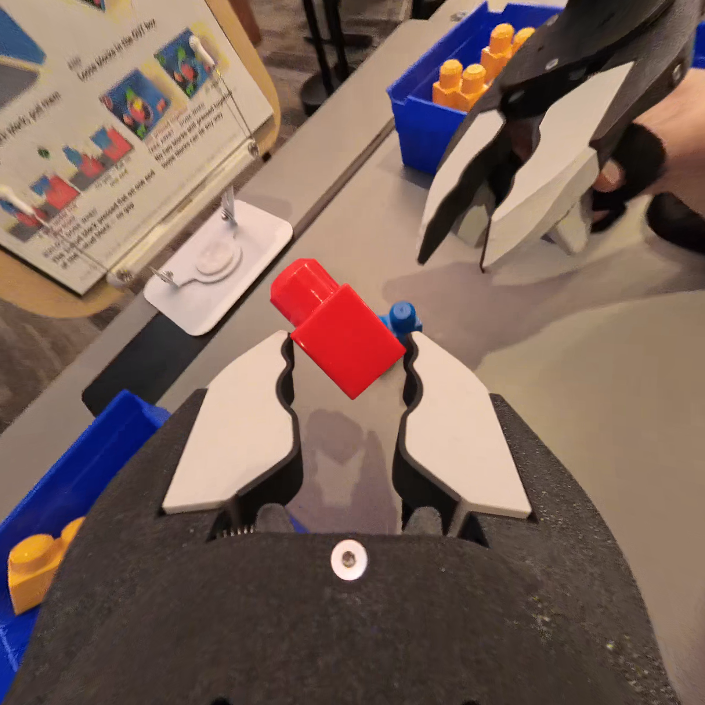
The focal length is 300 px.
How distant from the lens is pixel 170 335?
432 mm

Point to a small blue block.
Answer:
[402, 318]

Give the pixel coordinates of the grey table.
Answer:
(553, 438)

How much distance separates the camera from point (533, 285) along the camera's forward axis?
1.136 feet

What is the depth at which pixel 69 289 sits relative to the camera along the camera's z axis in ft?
0.913

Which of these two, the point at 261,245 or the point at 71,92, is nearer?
the point at 71,92

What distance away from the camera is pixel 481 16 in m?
0.414

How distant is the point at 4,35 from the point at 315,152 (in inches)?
15.05

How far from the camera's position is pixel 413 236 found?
40.9cm

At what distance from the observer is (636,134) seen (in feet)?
0.418

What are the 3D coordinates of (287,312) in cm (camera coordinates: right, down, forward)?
(-2.7, -1.7, 12.4)

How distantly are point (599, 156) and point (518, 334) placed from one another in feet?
0.766

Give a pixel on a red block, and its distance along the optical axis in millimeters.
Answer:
(339, 332), 119 millimeters

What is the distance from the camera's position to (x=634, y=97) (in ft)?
0.366

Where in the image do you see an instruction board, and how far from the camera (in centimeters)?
[126, 114], 26.4 centimeters

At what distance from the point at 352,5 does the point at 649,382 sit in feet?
10.765

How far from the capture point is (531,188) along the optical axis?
0.125 m

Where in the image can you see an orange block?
(34, 568)

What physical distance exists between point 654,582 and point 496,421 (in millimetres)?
293

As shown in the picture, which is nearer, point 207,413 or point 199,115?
point 207,413

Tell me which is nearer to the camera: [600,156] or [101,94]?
[600,156]

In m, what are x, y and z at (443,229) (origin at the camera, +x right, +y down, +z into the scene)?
(0.052, -0.071, 0.170)
